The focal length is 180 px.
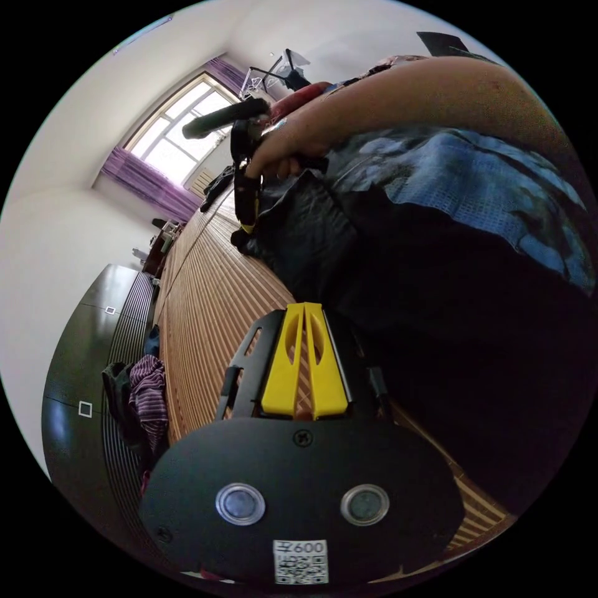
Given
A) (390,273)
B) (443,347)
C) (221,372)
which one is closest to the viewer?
(443,347)

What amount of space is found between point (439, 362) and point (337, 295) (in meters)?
0.274

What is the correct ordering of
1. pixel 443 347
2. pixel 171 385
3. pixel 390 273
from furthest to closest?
pixel 171 385 > pixel 390 273 > pixel 443 347

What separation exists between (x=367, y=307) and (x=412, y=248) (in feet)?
0.582

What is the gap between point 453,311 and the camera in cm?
26.6

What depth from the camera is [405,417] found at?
0.266 m

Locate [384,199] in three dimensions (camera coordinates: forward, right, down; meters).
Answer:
(0.433, 0.242, -0.315)

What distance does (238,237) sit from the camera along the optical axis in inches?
32.35

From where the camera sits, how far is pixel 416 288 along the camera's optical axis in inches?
12.85

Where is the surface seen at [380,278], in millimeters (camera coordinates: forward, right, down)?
(383, 181, -63)

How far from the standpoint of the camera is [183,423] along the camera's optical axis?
654 millimetres

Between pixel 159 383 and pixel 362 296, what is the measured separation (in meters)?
1.378

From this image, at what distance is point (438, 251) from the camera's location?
30.8 cm

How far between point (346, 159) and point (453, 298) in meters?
0.734

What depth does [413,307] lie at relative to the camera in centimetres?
32.1

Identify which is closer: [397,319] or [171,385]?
[397,319]

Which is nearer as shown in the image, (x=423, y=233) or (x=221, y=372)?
(x=423, y=233)

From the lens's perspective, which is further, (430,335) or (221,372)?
(221,372)

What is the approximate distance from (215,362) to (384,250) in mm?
704

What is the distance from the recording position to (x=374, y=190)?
463mm

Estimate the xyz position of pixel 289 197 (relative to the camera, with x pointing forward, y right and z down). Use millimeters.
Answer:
(686, -55, -470)

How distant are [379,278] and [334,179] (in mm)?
489

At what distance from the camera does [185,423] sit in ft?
2.095
